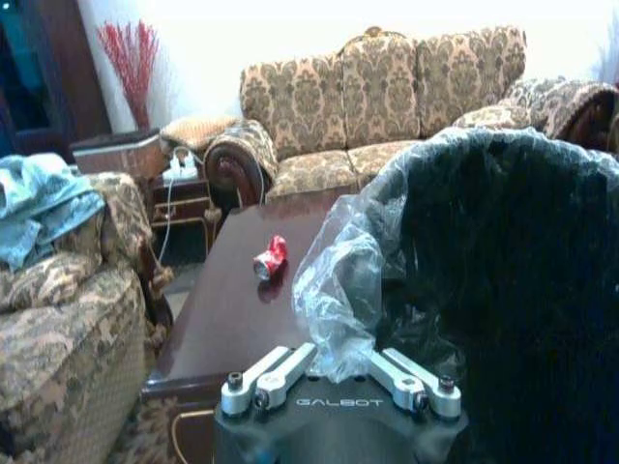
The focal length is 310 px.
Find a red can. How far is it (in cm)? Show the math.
Pixel: (269, 260)
Edge pixels: (256, 274), (285, 242)
Span in pixels = √((285 - 256)² + (274 - 242)²) = 43 px
Real span ≈ 11.8 cm
Distance from the camera = focal length × real span / span in pixels = 310 × 11.8 / 43 = 85.1 cm
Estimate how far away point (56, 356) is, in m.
0.844
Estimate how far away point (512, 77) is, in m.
2.114
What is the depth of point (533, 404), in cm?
21.9
